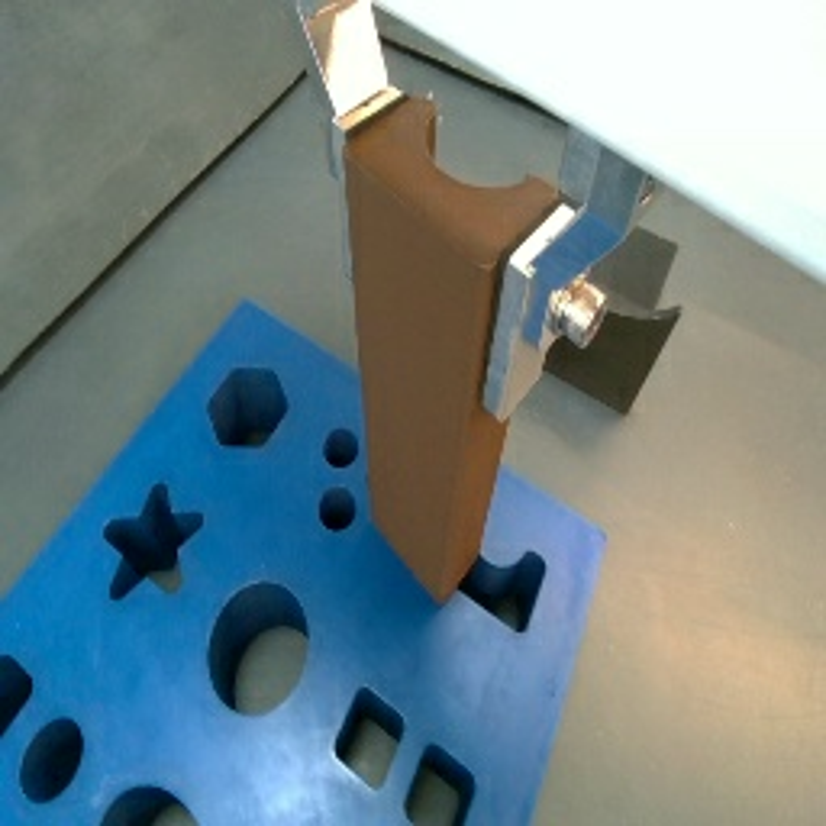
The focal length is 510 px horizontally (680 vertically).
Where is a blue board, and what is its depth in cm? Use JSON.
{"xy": [117, 701], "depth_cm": 20.2}
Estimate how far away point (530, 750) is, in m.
0.20
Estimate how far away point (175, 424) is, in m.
0.26
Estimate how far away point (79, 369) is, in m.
0.33
